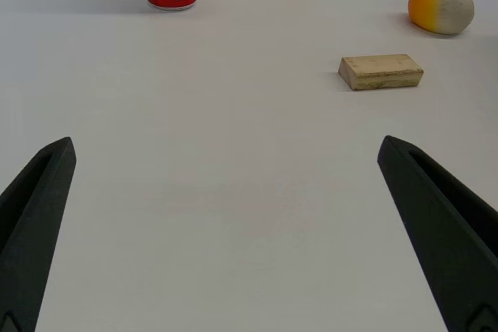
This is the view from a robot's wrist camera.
Is there a small tan block in this image? Reply YES or NO.

YES.

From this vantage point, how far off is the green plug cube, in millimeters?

Not in view.

